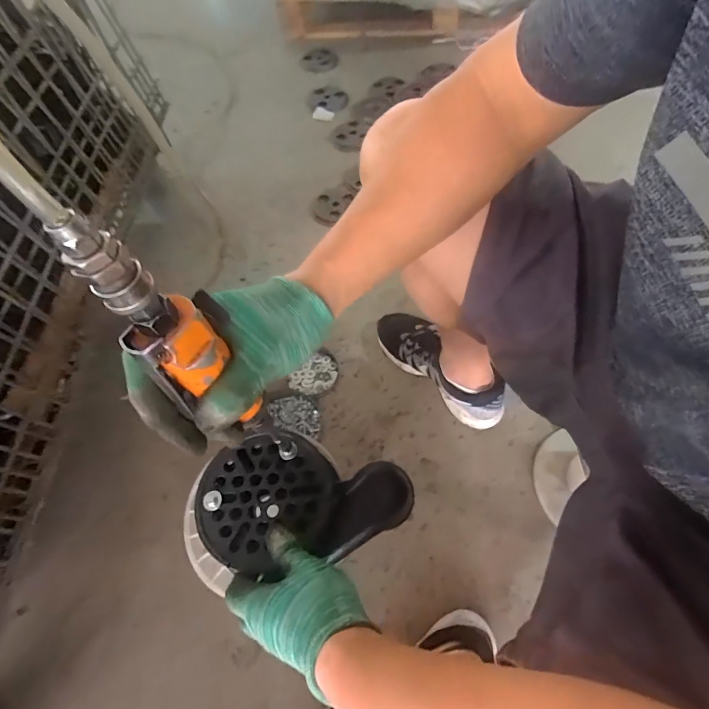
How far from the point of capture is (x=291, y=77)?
1.271 m

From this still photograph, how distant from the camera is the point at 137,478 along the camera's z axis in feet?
2.497

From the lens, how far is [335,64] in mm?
1303

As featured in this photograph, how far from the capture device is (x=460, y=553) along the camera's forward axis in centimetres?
65.9

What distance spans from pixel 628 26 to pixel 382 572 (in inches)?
27.54

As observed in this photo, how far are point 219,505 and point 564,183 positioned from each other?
468mm

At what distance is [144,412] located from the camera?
0.820 feet

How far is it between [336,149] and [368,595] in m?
1.050

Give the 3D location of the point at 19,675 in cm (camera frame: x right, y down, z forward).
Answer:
(-48.3, 46.5, 63.0)

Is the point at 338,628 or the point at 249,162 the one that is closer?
the point at 338,628

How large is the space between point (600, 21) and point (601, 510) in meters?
0.380

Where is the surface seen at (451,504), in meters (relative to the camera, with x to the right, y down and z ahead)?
(0.166, 0.254, 0.695)

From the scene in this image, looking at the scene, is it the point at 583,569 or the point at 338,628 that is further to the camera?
the point at 583,569

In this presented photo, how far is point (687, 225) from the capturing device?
0.215 meters

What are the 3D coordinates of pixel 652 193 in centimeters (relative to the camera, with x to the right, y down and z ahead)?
(16.9, -9.1, 22.3)

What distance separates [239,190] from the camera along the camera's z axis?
108.3 centimetres

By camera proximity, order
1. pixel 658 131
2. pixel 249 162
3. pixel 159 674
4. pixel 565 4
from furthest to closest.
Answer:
pixel 249 162, pixel 159 674, pixel 565 4, pixel 658 131

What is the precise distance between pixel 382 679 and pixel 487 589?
47.5 cm

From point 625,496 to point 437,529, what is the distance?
374 mm

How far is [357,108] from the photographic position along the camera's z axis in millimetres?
1176

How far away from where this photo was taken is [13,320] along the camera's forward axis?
2.020 ft

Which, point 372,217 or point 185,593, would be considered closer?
point 372,217

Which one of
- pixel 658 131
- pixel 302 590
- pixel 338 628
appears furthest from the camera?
pixel 302 590
